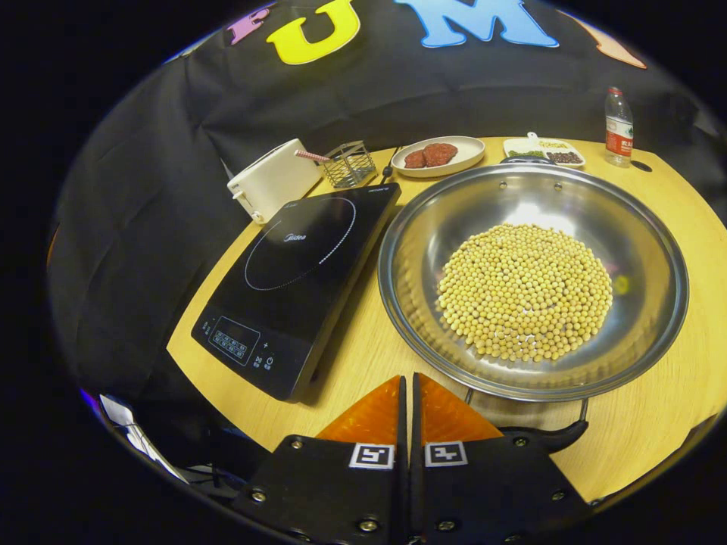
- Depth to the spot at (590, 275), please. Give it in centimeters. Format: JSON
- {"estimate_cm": 16.6}
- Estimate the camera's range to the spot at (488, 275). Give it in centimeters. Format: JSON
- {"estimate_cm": 22.6}
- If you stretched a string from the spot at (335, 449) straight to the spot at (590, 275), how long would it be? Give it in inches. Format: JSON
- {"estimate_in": 10.7}
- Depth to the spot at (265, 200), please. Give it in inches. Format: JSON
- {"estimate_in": 19.3}
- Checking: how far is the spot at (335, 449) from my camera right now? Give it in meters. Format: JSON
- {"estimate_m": 0.062}
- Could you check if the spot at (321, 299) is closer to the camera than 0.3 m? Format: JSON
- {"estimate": true}
